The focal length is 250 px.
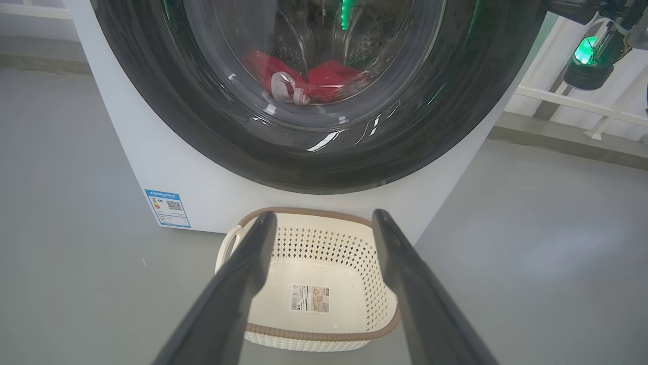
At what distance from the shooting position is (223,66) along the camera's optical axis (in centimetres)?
34.9

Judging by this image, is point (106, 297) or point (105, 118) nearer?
point (106, 297)

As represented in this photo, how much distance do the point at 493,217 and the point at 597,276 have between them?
32.3 cm

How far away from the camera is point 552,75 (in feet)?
3.980

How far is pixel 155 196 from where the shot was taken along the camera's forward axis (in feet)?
1.639

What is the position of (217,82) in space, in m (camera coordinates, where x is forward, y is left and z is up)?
(0.342, 0.152, 0.160)

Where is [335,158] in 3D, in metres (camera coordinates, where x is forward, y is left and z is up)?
(0.376, -0.016, 0.056)

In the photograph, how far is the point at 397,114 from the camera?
0.337 meters

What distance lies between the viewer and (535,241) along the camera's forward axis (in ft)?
2.497

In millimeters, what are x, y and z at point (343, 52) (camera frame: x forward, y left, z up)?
(404, -31, 238)

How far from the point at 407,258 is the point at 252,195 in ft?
1.469

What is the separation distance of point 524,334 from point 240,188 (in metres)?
0.700

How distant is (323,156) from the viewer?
0.379 m

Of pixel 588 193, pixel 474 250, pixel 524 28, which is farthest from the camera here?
pixel 588 193

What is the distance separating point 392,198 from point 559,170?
121.4cm

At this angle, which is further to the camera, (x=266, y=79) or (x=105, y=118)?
(x=105, y=118)

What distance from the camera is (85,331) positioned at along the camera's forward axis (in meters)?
0.416

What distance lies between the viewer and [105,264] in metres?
0.510

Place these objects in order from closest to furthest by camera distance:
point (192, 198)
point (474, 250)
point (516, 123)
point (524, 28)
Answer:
1. point (524, 28)
2. point (192, 198)
3. point (474, 250)
4. point (516, 123)

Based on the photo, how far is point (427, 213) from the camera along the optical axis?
0.514 m

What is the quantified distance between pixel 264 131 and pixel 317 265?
1.119 feet

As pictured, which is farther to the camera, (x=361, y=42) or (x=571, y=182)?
(x=571, y=182)

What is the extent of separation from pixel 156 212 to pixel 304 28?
47.8cm
